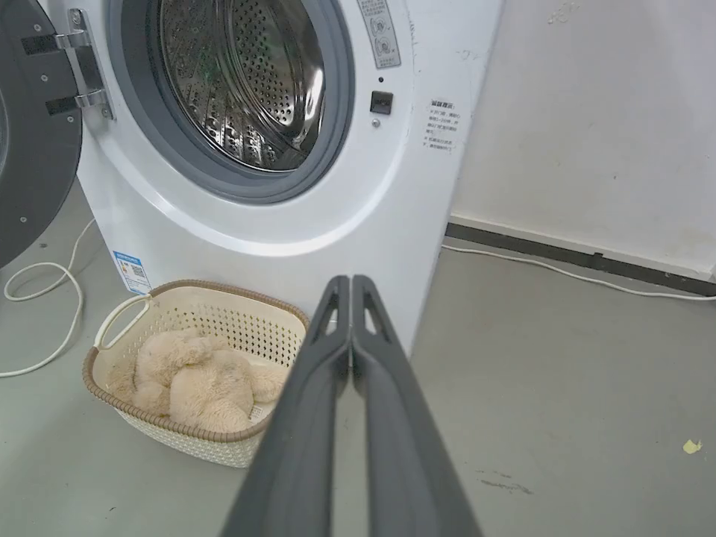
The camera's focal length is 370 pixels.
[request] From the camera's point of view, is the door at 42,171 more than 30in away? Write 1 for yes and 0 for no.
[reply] 0
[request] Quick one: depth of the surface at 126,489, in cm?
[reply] Roughly 50.6cm
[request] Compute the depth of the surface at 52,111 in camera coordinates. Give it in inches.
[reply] Roughly 17.8in
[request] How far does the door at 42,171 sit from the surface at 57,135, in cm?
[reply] Roughly 5.4cm
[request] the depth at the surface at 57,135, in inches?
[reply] Roughly 18.3in
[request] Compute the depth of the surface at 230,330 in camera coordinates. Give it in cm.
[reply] Roughly 66.8cm
